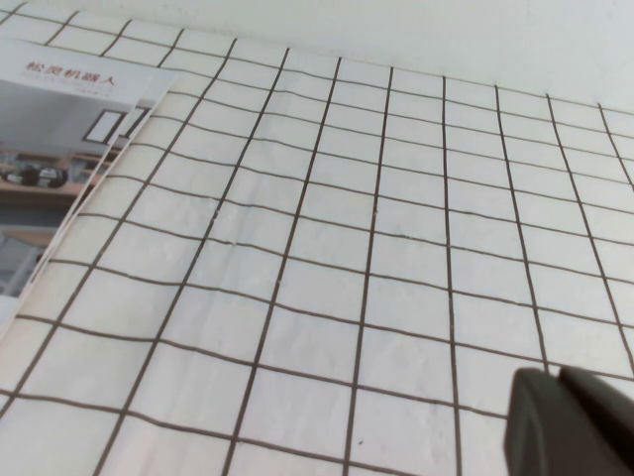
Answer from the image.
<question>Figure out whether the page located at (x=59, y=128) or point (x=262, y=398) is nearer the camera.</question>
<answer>Point (x=262, y=398).</answer>
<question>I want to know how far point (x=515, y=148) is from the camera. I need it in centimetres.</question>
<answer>Close to 48.4cm.</answer>
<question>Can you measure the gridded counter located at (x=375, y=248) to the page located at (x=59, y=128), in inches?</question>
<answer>Looks like 8.6in.</answer>
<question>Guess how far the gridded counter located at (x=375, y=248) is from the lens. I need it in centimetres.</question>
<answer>Estimated at 36.6cm.</answer>
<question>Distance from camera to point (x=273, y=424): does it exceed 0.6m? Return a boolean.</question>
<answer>false</answer>
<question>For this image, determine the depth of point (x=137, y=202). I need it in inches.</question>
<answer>I'd say 14.3in.</answer>
